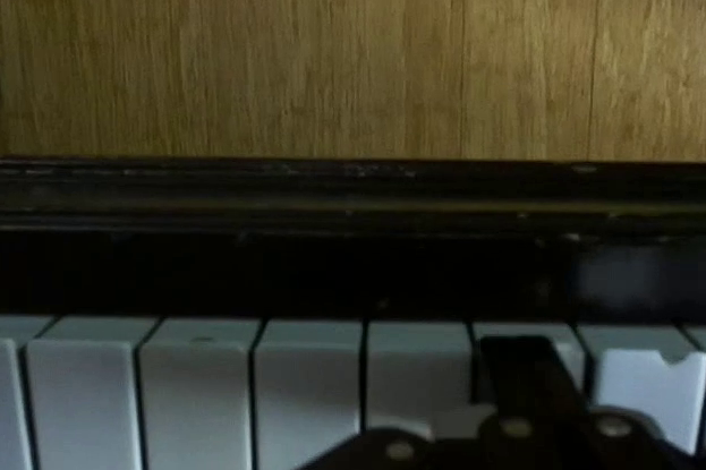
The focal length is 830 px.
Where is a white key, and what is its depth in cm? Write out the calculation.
Location: (195, 350)
Opposite edges: (144, 429), (250, 432)
Apparent size = √((250 − 144)² + (432 − 429)²) = 106 px
True size ≈ 2.3 cm
Distance = focal length × true size ÷ apparent size = 830 × 2.3 ÷ 106 = 18.0 cm
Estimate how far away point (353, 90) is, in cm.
88.7
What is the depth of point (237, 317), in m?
0.19
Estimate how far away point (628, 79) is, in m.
0.87
